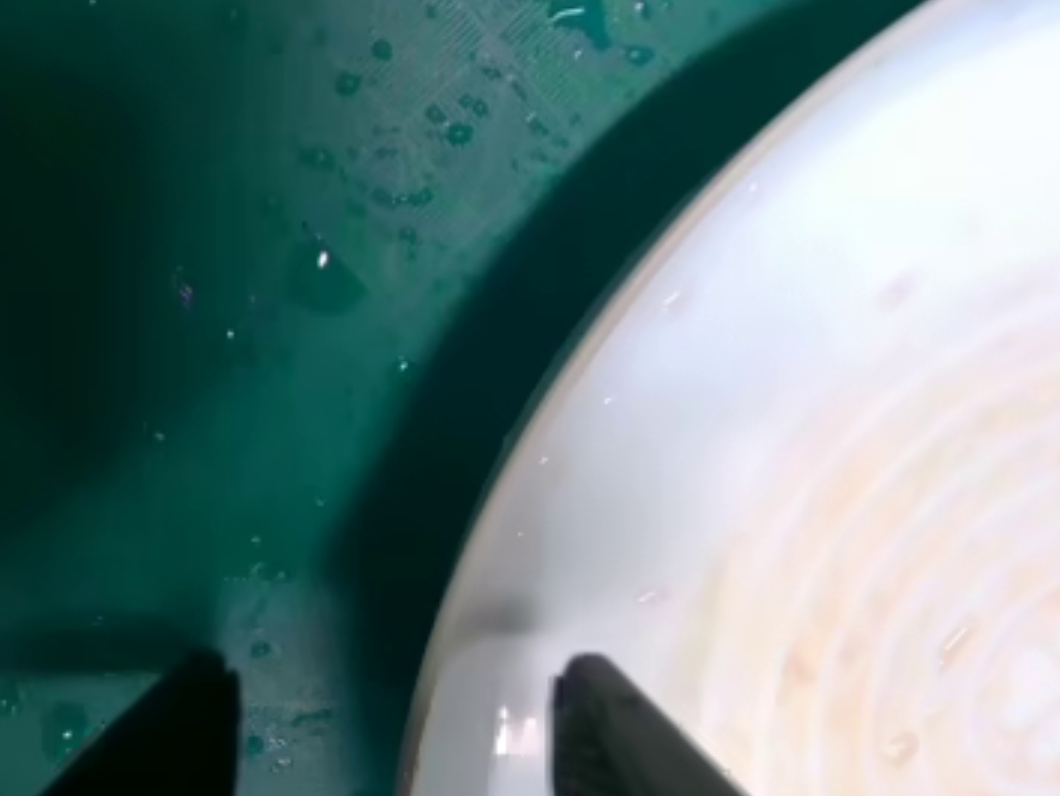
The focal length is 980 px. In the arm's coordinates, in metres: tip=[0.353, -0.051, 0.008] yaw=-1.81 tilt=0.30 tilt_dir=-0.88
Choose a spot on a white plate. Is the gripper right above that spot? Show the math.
White plate: at (920, 498)
Going straight down, the gripper lands at: (370, 642)
Error right in the picture ≈ 0.066 m
Error up in the picture ≈ 0.014 m
Picture right, in the arm's axes = (cos(yaw), sin(yaw)) = (cos(-1.81), sin(-1.81)) = (-0.237, -0.972)
Picture up, in the arm's axes = (-sin(yaw), cos(yaw)) = (0.972, -0.237)
Move = error right × picture right + error up × picture up = 0.066 × (-0.237, -0.972) + 0.014 × (0.972, -0.237) = (-0.002, -0.067) m
Target = tip + move = (0.353, -0.051) + (-0.002, -0.067) = (0.351, -0.118) m
Length of the move = √((-0.002)² + (-0.067)²) = 0.067 m
Lined up (within 0.02 m)? 0.067 ≥ 0.02, so no
